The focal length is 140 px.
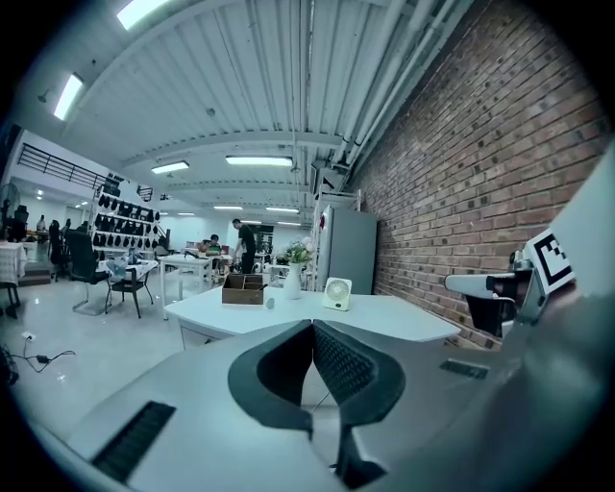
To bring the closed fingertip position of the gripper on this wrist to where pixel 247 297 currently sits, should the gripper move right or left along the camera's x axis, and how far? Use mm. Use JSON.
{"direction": "left", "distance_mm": 299}

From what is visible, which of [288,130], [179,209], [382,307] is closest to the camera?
[382,307]

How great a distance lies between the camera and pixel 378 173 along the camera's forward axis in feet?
5.149

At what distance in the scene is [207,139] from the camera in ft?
6.195

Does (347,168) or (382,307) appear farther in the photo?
(347,168)

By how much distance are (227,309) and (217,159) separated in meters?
3.385

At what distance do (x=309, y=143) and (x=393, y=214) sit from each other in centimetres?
168.9

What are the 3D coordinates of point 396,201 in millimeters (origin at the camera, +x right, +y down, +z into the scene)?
(807, -448, 1215)

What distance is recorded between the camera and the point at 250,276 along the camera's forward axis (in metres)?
0.727

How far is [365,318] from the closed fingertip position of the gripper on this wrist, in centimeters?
58.5

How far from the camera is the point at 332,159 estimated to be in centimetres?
249.8

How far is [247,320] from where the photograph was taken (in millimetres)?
482

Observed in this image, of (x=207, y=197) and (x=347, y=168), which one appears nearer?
(x=347, y=168)

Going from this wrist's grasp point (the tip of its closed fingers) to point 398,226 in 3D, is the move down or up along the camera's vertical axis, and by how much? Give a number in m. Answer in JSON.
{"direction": "up", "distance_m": 0.257}

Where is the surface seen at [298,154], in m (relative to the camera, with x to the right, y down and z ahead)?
(-0.228, -1.809, 2.481)

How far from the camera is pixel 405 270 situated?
104.1 centimetres

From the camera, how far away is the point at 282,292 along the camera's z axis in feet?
2.915

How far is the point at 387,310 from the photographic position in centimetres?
67.7

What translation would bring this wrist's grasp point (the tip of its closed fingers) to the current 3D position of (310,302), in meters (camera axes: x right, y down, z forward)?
(-0.005, 0.237, 0.652)

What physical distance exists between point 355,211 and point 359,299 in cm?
93.6

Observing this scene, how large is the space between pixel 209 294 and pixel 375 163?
2166 mm

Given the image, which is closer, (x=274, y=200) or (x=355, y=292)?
(x=355, y=292)

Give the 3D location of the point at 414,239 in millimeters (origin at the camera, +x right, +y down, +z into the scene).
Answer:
(791, -70, 966)

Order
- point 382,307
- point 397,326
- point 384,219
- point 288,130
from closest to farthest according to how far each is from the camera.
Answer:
point 397,326 → point 382,307 → point 384,219 → point 288,130

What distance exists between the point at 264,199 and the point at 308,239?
3.721m

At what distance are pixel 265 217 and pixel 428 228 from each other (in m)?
3.935

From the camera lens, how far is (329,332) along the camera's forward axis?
3.52 inches
